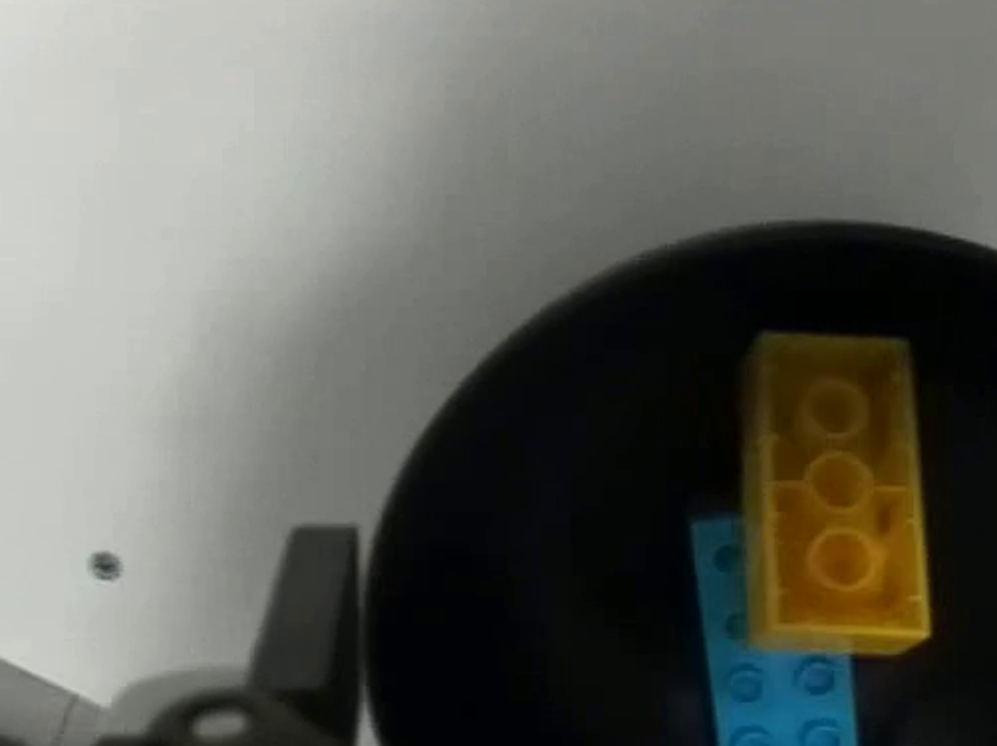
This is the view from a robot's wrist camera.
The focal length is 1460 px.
In the real world, how wide is the yellow block near (835, 518) in cm? Reply in plain English. -> I'd estimate 3.4 cm.
Please tell me how long the yellow block near (835, 518) is. In cm, please. Reply in plain English. -> It's about 6.2 cm long.
Between the yellow block near (835, 518) and the blue block near (781, 691), what's the distance in cm? Reply in plain English. -> About 6.2 cm apart.
What's the distance to the yellow block near (835, 518) from the camera position in cm? Reply in plain English. -> Depth: 28.3 cm.
